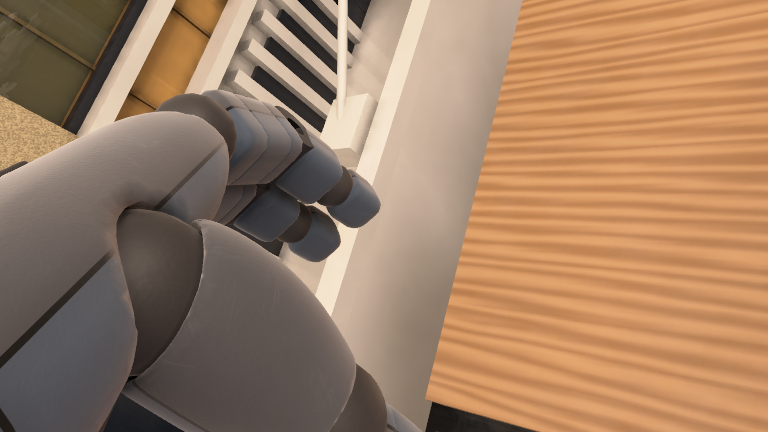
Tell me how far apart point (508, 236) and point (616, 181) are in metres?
0.121

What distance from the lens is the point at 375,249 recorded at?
1096mm

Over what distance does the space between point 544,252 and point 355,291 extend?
0.569 metres

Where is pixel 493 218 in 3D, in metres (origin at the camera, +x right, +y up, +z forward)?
(0.123, -0.003, 0.594)

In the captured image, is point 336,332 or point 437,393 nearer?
point 336,332

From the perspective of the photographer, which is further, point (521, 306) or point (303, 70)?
point (303, 70)

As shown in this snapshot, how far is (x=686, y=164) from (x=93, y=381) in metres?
0.540

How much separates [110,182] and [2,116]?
139.5cm

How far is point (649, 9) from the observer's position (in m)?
0.588

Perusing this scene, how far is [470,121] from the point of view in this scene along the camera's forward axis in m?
1.382

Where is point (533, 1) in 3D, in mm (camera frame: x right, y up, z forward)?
(199, 285, 703)

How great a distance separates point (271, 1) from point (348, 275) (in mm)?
1118

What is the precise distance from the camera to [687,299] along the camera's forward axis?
44.3 cm

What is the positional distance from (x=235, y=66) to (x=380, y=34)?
580 millimetres

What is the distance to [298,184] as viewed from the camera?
159 millimetres

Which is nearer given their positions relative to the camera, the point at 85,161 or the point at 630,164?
the point at 85,161

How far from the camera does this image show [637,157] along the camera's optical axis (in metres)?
0.523

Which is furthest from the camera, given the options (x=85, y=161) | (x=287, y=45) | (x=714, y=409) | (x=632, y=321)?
(x=287, y=45)

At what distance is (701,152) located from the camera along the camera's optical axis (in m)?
0.488

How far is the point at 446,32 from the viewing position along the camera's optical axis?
1.293 meters

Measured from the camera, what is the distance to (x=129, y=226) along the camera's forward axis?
0.069 m

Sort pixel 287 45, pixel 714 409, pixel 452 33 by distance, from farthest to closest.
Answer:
pixel 287 45 → pixel 452 33 → pixel 714 409

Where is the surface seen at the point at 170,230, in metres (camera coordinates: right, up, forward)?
(-0.029, -0.002, 0.071)
